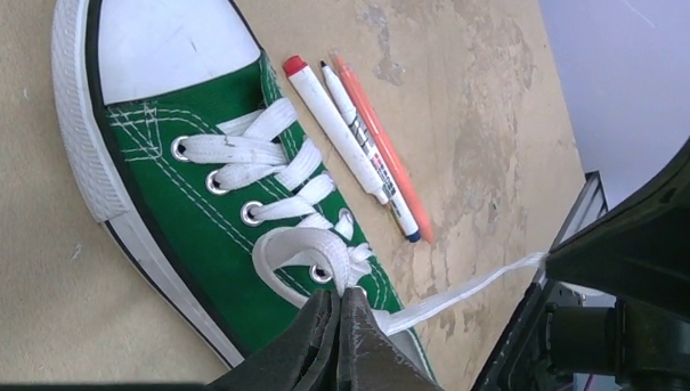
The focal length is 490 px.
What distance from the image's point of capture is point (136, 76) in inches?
6.77

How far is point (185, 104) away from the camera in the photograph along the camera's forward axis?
0.18m

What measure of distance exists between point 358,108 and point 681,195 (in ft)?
0.58

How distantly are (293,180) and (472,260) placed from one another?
0.25m

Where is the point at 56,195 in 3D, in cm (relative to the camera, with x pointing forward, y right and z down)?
(18.2, -10.5, 0.0)

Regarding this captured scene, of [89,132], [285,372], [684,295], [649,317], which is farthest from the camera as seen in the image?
[649,317]

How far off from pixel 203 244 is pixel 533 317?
0.37m

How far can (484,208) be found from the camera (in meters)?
0.42

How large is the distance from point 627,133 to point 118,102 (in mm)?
631

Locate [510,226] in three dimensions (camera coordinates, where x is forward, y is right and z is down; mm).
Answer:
(459, 158, 30)

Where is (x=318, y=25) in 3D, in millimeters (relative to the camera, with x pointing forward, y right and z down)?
(297, -15, -101)

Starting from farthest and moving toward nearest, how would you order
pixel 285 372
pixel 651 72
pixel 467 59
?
1. pixel 651 72
2. pixel 467 59
3. pixel 285 372

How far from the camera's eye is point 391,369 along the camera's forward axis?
8.2cm

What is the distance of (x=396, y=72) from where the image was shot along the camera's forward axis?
0.35 m

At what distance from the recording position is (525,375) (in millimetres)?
413

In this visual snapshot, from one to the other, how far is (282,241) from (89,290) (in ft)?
0.25

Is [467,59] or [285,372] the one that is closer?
[285,372]

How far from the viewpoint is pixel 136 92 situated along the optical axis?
17.2cm

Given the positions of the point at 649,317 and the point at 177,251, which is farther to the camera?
the point at 649,317

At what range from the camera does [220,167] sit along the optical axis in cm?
18.5

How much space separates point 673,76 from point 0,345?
0.66 meters

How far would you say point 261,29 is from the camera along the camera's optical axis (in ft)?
0.87

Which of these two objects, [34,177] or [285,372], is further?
[34,177]
